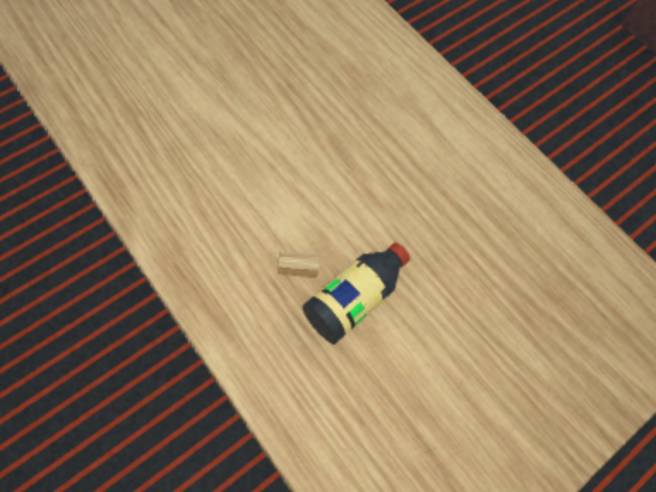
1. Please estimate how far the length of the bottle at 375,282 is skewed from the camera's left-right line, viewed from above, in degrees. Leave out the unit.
43
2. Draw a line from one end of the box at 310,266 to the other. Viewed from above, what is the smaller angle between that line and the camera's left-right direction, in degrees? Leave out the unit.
3
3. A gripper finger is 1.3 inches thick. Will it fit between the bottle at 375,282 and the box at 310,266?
no
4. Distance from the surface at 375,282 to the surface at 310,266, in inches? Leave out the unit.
3.4
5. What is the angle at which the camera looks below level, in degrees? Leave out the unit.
66
